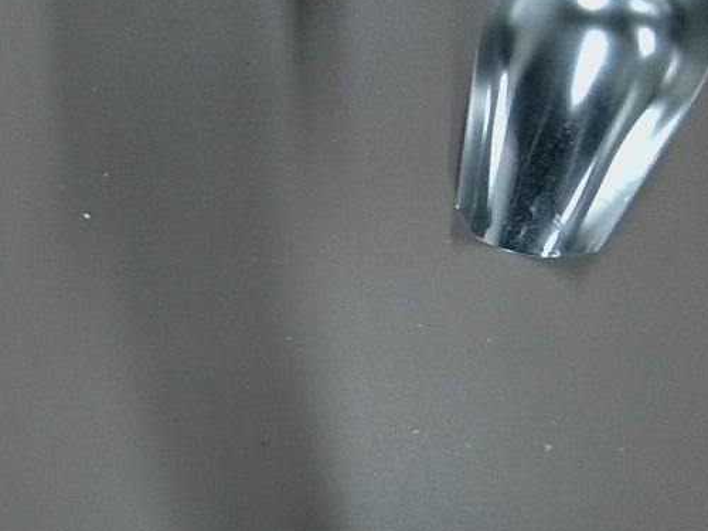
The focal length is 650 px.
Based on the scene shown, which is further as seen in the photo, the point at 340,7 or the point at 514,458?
the point at 514,458

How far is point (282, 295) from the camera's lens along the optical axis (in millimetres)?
330

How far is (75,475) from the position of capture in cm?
34.1

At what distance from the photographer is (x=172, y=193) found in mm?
326

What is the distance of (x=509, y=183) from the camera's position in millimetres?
306

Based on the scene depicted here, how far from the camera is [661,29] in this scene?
28.3 cm

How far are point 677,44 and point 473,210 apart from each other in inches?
4.28

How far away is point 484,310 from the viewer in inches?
12.95

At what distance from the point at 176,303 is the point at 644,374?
238mm

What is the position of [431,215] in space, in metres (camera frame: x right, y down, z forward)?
(0.038, -0.024, 0.325)

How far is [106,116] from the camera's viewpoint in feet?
1.058

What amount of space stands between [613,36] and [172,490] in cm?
30.6

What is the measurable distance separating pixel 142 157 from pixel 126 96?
0.100 feet

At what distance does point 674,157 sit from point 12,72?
12.86 inches

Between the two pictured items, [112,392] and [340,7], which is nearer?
[340,7]

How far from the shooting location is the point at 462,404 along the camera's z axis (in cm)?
33.4

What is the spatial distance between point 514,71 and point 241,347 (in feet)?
0.608

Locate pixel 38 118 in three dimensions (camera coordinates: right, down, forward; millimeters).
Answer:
(-158, -74, 323)

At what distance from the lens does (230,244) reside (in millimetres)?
328

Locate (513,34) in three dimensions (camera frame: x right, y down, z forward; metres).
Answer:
(0.069, -0.100, 0.288)

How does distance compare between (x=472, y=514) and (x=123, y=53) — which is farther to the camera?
(x=472, y=514)
